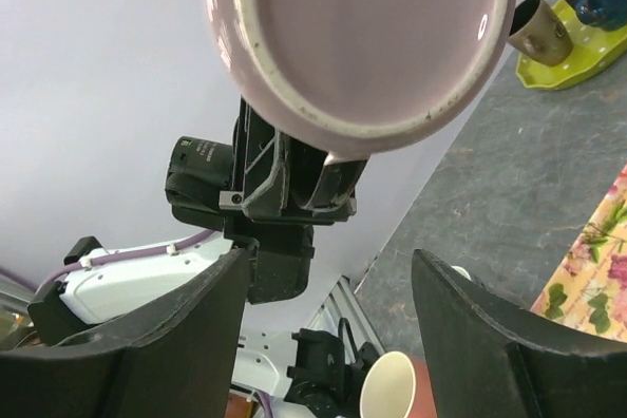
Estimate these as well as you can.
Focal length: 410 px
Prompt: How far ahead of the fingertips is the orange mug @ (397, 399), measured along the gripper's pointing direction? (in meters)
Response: 0.040 m

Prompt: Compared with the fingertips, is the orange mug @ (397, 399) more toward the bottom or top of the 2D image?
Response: bottom

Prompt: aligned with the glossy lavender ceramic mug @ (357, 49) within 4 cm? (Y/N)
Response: N

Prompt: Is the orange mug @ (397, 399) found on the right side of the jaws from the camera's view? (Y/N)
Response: Y

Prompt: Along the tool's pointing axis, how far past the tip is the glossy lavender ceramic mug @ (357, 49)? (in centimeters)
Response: 1.6 cm

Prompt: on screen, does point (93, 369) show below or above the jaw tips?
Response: below

